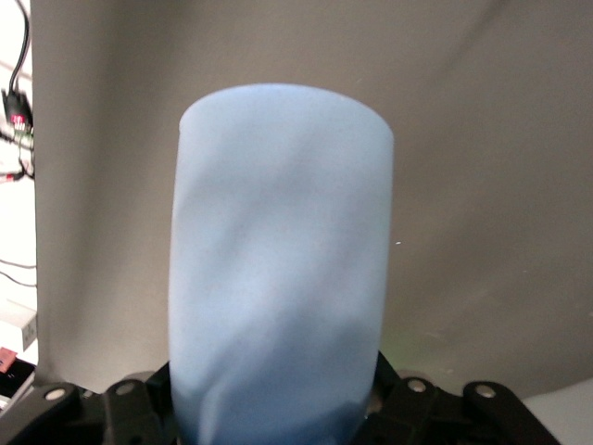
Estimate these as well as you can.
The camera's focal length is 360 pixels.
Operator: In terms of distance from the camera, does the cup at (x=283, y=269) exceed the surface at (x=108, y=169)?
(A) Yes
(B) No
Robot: B
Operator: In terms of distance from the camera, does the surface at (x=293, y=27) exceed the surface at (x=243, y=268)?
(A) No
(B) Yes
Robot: B
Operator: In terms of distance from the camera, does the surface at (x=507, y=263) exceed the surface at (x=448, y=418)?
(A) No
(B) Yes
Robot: B
